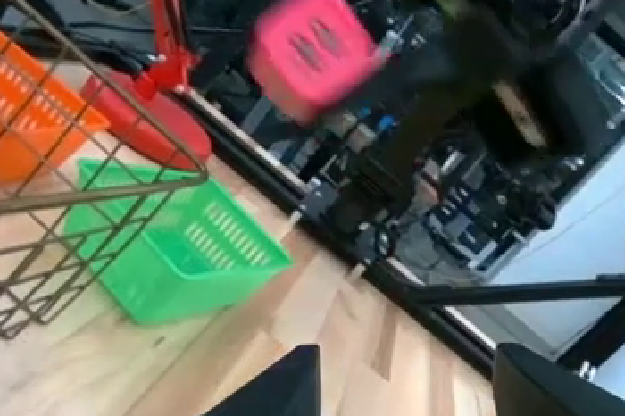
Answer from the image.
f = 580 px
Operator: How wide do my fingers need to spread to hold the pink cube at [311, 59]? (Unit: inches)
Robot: Probably around 1.6 inches.
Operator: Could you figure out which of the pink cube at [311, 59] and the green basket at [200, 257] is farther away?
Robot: It's the green basket.
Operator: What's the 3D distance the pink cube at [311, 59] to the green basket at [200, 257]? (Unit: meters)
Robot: Roughly 0.325 meters.
